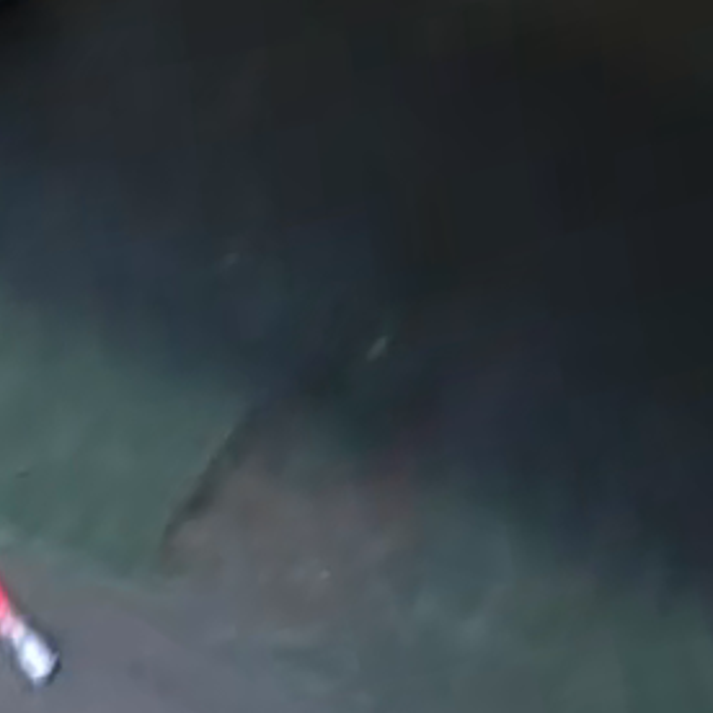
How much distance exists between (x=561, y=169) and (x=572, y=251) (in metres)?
0.073

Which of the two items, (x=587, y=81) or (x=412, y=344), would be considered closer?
(x=412, y=344)

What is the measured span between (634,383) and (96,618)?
0.225 metres

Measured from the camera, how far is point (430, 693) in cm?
46.7

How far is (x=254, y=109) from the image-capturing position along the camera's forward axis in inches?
24.39

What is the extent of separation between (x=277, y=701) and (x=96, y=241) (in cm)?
19.5

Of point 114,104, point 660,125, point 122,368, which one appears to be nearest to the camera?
point 122,368

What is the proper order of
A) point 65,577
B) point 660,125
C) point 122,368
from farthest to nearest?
point 660,125
point 122,368
point 65,577

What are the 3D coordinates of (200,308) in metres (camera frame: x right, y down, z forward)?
(-0.055, -0.017, 0.554)

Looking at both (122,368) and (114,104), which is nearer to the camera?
(122,368)

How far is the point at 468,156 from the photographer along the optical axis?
0.612m

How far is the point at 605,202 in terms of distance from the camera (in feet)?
2.228

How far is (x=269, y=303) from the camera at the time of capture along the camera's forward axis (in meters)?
0.558

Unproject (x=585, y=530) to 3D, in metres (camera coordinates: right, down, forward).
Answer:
(0.073, 0.056, 0.519)

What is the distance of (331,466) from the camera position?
0.515 meters

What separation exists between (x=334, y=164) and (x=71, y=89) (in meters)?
0.109

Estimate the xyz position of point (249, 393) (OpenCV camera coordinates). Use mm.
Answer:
(-36, 13, 531)

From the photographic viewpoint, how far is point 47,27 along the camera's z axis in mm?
631

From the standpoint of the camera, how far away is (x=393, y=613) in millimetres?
482

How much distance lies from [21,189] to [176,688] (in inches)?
8.34

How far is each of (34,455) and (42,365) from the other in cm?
3.9

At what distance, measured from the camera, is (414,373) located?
0.548 metres

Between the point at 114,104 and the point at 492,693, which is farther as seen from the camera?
the point at 114,104
